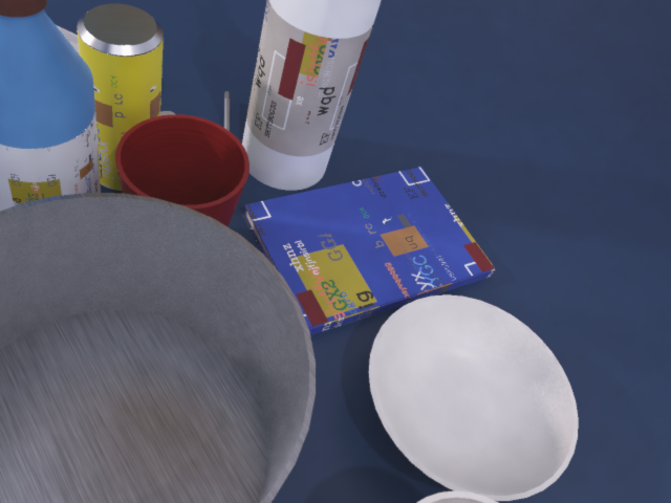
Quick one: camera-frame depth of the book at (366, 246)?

50.4 cm

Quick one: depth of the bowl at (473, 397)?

45.2 cm

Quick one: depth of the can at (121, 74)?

40.3 cm

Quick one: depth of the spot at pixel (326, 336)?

45.8 cm

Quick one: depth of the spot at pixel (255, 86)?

48.3 cm

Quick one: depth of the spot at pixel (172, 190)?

46.2 cm

